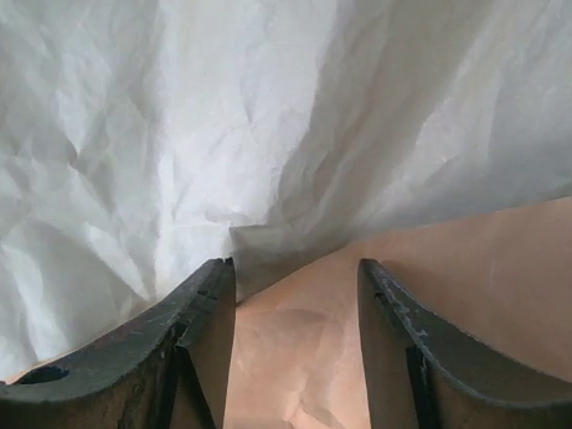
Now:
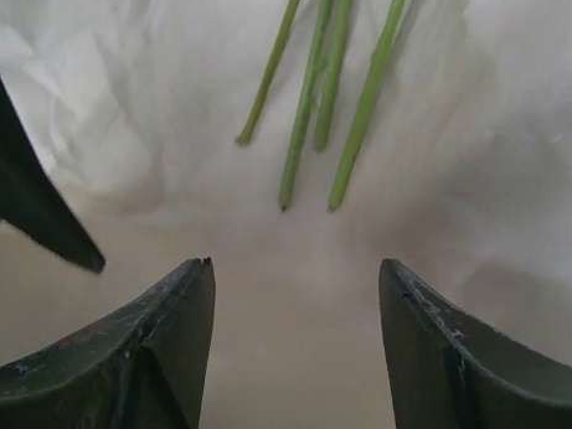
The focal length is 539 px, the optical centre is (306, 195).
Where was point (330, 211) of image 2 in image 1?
out of view
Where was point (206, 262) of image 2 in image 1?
on the gripper
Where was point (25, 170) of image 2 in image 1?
moved
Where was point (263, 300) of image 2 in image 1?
out of view
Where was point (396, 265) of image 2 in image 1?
on the gripper
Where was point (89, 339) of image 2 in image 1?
on the gripper
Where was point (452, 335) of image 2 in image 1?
on the gripper
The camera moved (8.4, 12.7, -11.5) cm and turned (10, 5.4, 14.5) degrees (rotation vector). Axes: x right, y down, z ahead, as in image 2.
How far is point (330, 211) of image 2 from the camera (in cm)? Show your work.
In image 1: out of view, so can't triangulate
Depth by eye ≈ 22.8 cm
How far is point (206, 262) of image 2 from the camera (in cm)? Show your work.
In image 1: it moves with the camera, so can't triangulate
Depth by eye ≈ 14.4 cm
